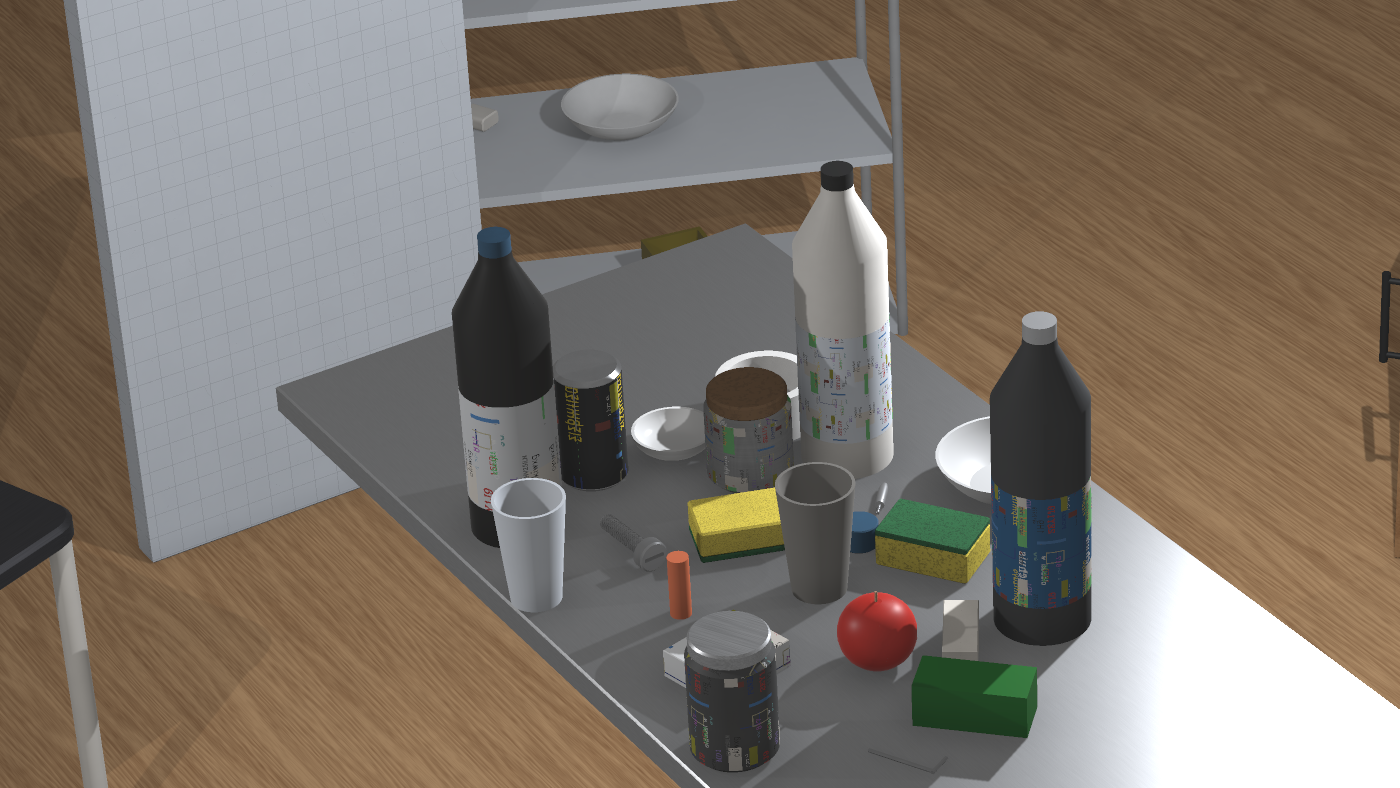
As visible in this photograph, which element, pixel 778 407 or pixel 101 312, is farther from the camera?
pixel 101 312

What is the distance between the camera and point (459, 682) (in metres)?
5.53

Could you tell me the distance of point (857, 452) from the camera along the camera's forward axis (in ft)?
13.79

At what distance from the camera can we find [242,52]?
5520 mm

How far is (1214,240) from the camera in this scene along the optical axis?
20.897 feet

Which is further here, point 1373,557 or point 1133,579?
point 1373,557

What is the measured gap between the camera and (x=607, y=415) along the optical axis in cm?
417.7

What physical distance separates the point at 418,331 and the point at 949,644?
2044mm

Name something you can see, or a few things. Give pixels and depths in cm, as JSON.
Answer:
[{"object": "jar", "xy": [747, 429], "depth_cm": 415.7}, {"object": "plug", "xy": [881, 497], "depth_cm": 417.0}]

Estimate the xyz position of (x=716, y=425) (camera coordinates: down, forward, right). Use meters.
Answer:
(0.029, 4.169, 0.015)

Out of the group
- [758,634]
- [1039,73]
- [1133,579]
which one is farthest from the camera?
[1039,73]

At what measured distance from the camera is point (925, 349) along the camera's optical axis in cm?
615.3

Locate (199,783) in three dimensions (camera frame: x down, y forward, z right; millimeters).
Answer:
(470, 5377, -603)

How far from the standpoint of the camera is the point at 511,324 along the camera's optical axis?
4.02m

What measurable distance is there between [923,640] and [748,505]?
24.1cm

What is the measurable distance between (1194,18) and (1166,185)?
53.7cm

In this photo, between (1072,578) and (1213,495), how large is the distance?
1.90 meters

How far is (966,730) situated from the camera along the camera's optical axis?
3864 mm
